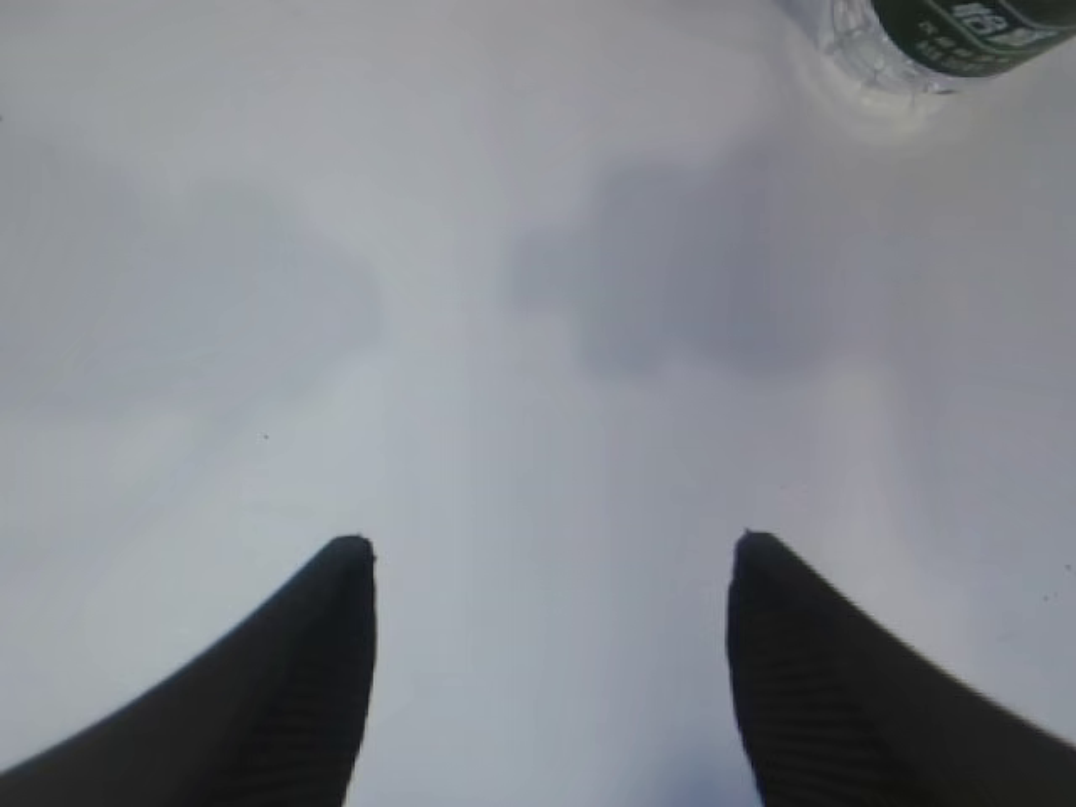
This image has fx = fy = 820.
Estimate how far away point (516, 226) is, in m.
0.25
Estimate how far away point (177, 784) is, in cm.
6.3
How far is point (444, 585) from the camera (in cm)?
25.5
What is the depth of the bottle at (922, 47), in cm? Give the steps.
True span ≈ 6.4 cm
Opposite edges: (828, 47), (1051, 47)
Span in pixels = 1051 - 828 = 223 px
Distance = focal length × true span / span in pixels = 820 × 6.4 / 223 = 23.5 cm
